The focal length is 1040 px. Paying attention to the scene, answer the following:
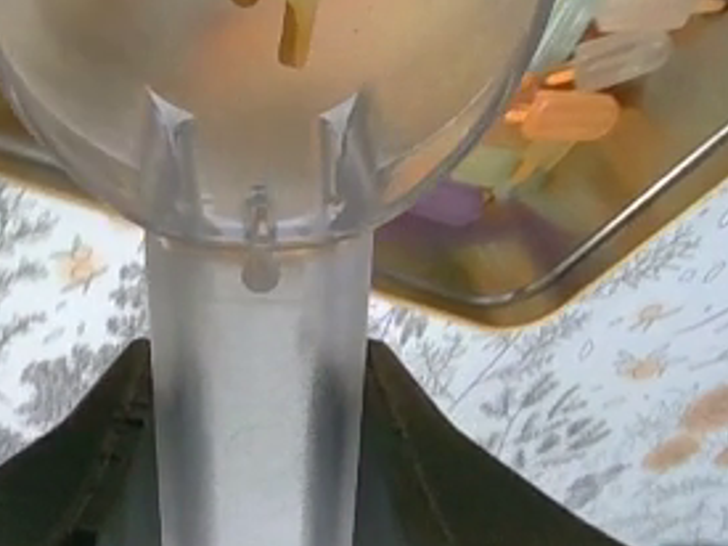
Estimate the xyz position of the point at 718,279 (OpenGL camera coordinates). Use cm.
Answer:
(13.5, -0.2, -41.4)

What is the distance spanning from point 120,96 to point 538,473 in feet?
1.439

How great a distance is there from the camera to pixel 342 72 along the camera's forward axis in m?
0.095

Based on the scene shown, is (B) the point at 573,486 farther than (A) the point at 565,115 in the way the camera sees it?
Yes

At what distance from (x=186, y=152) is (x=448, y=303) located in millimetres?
205

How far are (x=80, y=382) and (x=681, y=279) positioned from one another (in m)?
0.228

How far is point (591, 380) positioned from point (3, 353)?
24.2 cm

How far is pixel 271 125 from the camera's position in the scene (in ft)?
0.316

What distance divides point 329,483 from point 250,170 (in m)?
0.041

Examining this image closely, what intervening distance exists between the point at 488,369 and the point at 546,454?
89 millimetres

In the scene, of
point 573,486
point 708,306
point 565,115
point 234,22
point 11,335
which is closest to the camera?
point 234,22

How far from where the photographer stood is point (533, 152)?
0.309m

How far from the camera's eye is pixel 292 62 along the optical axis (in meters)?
0.094

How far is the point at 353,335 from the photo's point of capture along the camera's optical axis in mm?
115

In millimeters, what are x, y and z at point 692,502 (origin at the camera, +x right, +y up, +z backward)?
(172, -120, -574)

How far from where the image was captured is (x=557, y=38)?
0.279 meters

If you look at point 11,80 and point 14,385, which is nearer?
point 11,80

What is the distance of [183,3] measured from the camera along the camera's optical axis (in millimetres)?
90

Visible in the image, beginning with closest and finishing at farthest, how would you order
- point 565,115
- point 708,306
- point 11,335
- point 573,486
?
point 565,115
point 11,335
point 708,306
point 573,486

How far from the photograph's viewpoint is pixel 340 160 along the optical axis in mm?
100

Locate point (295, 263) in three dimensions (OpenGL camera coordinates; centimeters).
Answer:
(-0.7, 0.1, -10.6)

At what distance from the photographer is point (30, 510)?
81 mm

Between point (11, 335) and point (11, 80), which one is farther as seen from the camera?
point (11, 335)
